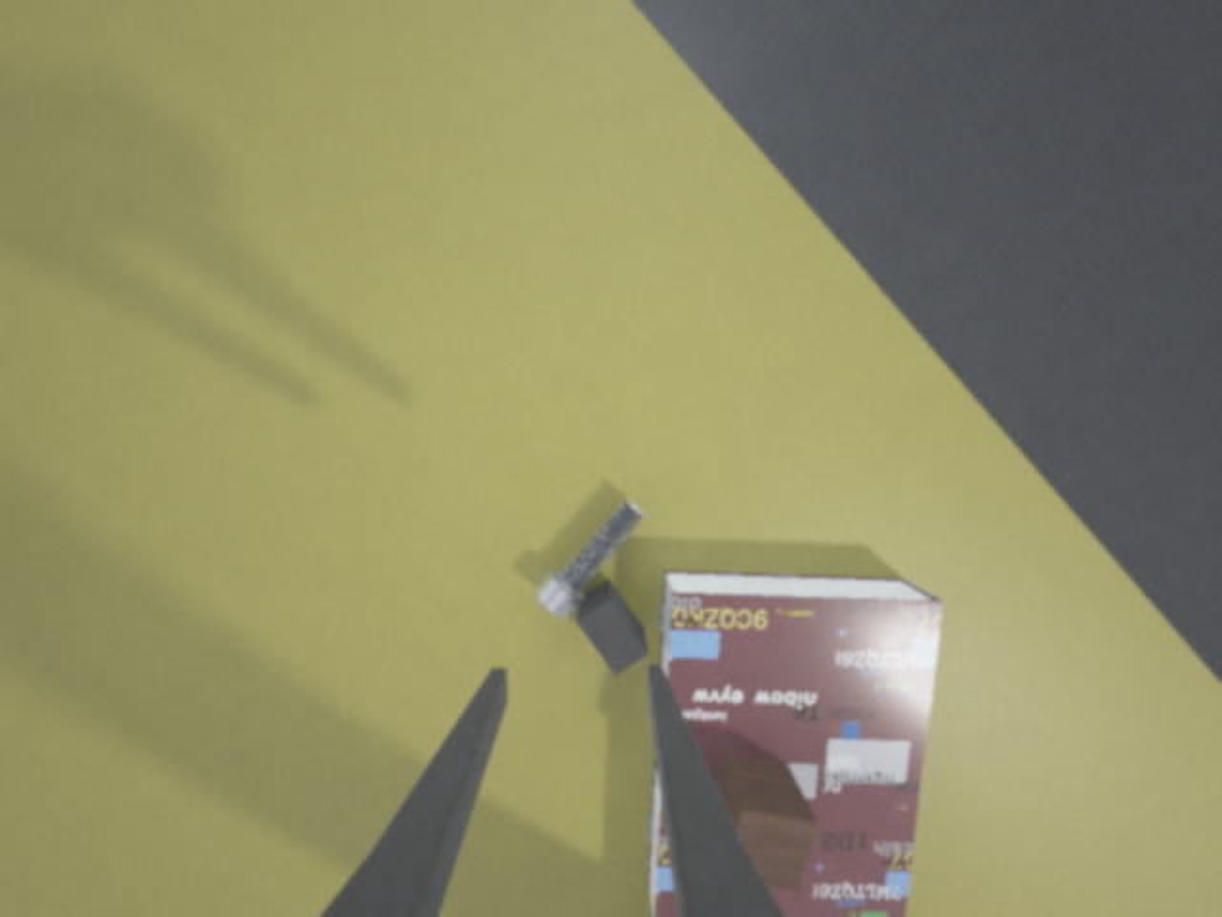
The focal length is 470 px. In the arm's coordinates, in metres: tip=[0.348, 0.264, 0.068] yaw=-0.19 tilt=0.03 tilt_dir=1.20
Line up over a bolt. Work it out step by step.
Bolt: at (568, 585)
Spot straight below the gripper: (589, 562)
Gap right in the image ≈ -0.013 m
Gap up in the image ≈ -0.013 m
Image right, in the arm's axes = (cos(yaw), sin(yaw)) = (cos(-0.19), sin(-0.19)) = (0.982, -0.189)
Image up, in the arm's axes = (-sin(yaw), cos(yaw)) = (0.189, 0.982)
Move = gap right × image right + gap up × image up = -0.013 × (0.982, -0.189) + (-0.013) × (0.189, 0.982) = (-0.015, -0.010) m
Target = tip + move = (0.348, 0.264) + (-0.015, -0.010) = (0.333, 0.254) m
Distance to move = √((-0.015)² + (-0.010)²) = 0.018 m
Lined up already (within 0.02 m)? 0.018 < 0.02, so yes
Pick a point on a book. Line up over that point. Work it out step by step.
Book: at (812, 713)
Spot straight below the gripper: (589, 562)
Gap right in the image ≈ 0.125 m
Gap up in the image ≈ -0.084 m
Image right, in the arm's axes = (cos(yaw), sin(yaw)) = (cos(-0.19), sin(-0.19)) = (0.982, -0.189)
Image up, in the arm's axes = (-sin(yaw), cos(yaw)) = (0.189, 0.982)
Move = gap right × image right + gap up × image up = 0.125 × (0.982, -0.189) + (-0.084) × (0.189, 0.982) = (0.107, -0.106) m
Target = tip + move = (0.348, 0.264) + (0.107, -0.106) = (0.455, 0.158) m
Distance to move = √(0.107² + (-0.106)²) = 0.151 m
Lined up already (within 0.02 m)? 0.151 ≥ 0.02, so no
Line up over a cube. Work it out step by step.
Cube: at (768, 816)
Spot straight below the gripper: (589, 562)
Gap right in the image ≈ 0.087 m
Gap up in the image ≈ -0.110 m
Image right, in the arm's axes = (cos(yaw), sin(yaw)) = (cos(-0.19), sin(-0.19)) = (0.982, -0.189)
Image up, in the arm's axes = (-sin(yaw), cos(yaw)) = (0.189, 0.982)
Move = gap right × image right + gap up × image up = 0.087 × (0.982, -0.189) + (-0.110) × (0.189, 0.982) = (0.065, -0.124) m
Target = tip + move = (0.348, 0.264) + (0.065, -0.124) = (0.413, 0.140) m
Distance to move = √(0.065² + (-0.124)²) = 0.140 m
Lined up already (within 0.02 m)? 0.140 ≥ 0.02, so no
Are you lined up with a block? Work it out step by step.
Block: at (611, 627)
Spot straight below the gripper: (589, 562)
Gap right in the image ≈ 0.012 m
Gap up in the image ≈ -0.032 m
Image right, in the arm's axes = (cos(yaw), sin(yaw)) = (cos(-0.19), sin(-0.19)) = (0.982, -0.189)
Image up, in the arm's axes = (-sin(yaw), cos(yaw)) = (0.189, 0.982)
Move = gap right × image right + gap up × image up = 0.012 × (0.982, -0.189) + (-0.032) × (0.189, 0.982) = (0.006, -0.034) m
Target = tip + move = (0.348, 0.264) + (0.006, -0.034) = (0.354, 0.230) m
Distance to move = √(0.006² + (-0.034)²) = 0.035 m
Lined up (within 0.02 m)? 0.035 ≥ 0.02, so no
